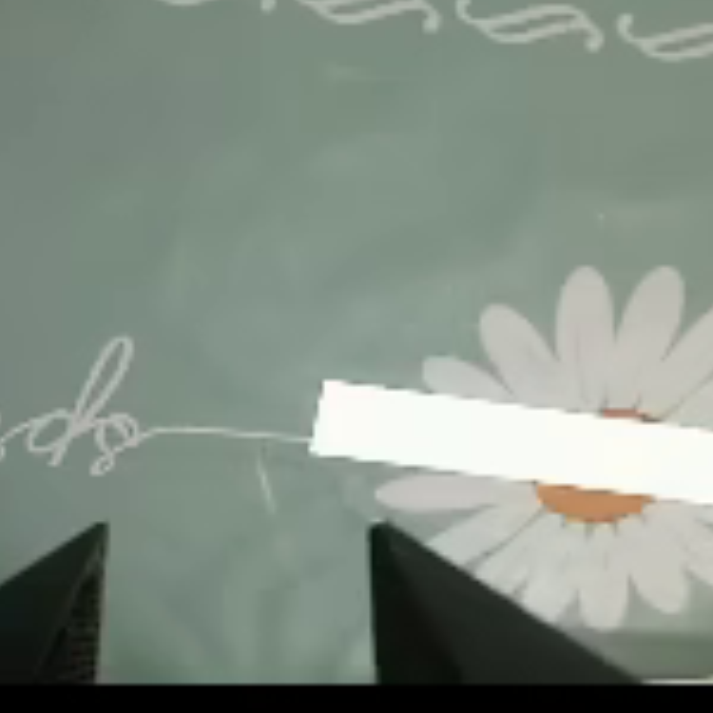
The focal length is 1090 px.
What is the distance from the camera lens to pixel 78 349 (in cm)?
27.0

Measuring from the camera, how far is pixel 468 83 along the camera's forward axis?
23.9 cm

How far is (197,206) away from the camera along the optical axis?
25.1 cm

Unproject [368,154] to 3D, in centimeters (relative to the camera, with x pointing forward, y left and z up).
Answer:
(24.7, -0.3, 4.6)

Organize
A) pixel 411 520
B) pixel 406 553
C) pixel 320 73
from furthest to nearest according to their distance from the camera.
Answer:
pixel 411 520 > pixel 320 73 > pixel 406 553

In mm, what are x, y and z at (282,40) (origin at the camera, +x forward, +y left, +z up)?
(231, 16, 67)

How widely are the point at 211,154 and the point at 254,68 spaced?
22 millimetres

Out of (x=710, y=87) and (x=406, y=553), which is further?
(x=710, y=87)

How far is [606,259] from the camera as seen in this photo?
10.48 inches

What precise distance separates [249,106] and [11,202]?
6.0 centimetres

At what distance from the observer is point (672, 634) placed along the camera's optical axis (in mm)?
335

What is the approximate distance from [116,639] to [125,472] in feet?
0.20

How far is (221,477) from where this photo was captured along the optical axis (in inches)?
11.59

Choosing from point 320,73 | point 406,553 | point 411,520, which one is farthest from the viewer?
point 411,520

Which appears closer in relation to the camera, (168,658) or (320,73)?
(320,73)

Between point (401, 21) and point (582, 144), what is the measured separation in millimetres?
50

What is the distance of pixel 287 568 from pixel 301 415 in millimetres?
52

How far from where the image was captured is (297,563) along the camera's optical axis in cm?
31.1

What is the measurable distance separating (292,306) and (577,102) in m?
0.08

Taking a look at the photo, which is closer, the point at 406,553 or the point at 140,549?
the point at 406,553

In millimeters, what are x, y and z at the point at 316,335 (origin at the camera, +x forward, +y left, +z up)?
(273, 10, 5)

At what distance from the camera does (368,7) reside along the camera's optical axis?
22.9 cm

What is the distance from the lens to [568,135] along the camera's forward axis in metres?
0.25
